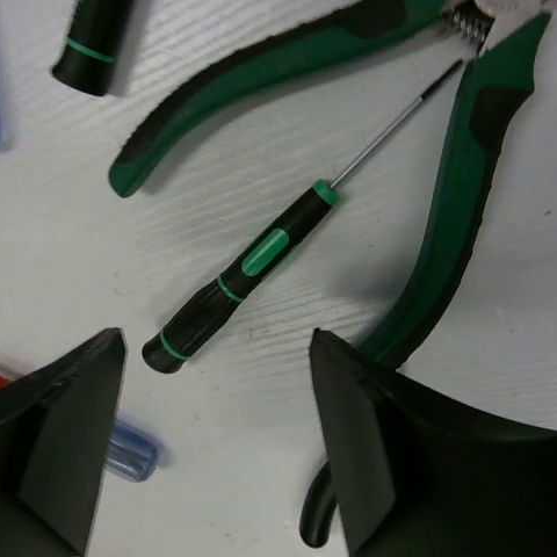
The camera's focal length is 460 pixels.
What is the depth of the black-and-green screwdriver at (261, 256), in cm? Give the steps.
True span ~ 14.6 cm
Endpoints: (151, 367), (458, 60)
Apparent span = sqrt((458 - 151)**2 + (367 - 60)**2) = 434 px
Distance = focal length * true span / apparent span = 460 * 14.6 / 434 = 15.5 cm
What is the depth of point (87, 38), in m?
0.145
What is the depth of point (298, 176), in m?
0.153
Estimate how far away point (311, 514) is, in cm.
19.5
